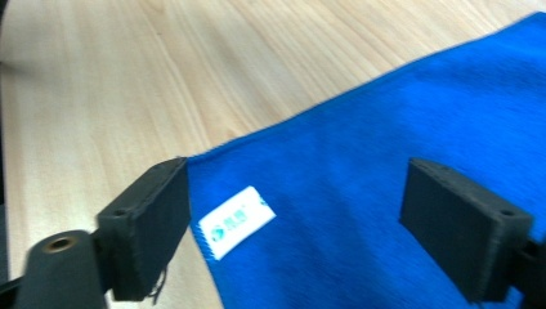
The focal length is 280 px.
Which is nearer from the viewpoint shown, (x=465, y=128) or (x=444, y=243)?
(x=444, y=243)

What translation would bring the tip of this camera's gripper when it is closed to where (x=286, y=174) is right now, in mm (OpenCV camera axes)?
(-1, 5, 43)

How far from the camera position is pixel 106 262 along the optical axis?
0.207 feet

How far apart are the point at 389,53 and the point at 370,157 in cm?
9.0

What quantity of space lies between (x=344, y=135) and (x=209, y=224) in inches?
3.60

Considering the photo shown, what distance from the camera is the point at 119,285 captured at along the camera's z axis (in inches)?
2.56

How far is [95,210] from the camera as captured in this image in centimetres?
15.2

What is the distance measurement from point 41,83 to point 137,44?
72 mm

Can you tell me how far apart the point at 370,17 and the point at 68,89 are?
0.760ft

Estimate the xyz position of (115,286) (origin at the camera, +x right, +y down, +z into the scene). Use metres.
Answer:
(-0.037, 0.031, 0.065)

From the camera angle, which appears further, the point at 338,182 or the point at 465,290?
the point at 338,182

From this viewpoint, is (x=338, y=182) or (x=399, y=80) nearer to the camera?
(x=338, y=182)

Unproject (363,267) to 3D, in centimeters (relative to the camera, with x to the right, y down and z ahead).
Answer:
(4.3, 5.3, 13.0)

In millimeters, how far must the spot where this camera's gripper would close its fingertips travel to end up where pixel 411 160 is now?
43

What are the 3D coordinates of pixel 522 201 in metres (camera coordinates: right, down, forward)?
(0.128, 0.024, 0.143)

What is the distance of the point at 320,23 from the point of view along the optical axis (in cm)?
21.9

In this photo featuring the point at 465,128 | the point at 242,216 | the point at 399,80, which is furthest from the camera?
the point at 399,80

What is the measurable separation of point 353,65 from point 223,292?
16.4cm

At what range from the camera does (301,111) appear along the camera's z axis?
7.03 inches

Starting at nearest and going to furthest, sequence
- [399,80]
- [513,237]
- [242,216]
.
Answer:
[513,237] < [242,216] < [399,80]

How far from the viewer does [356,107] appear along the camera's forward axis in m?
0.176

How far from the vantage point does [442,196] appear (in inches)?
3.03

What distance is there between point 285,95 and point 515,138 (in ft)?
0.453

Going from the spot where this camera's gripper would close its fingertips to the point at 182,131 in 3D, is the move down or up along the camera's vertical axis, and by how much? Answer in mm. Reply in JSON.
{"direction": "up", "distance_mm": 20}

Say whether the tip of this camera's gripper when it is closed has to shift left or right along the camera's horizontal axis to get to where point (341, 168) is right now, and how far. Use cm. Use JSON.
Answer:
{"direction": "right", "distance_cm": 3.0}

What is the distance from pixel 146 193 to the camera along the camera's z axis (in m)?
0.072

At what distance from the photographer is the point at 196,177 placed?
0.156 m
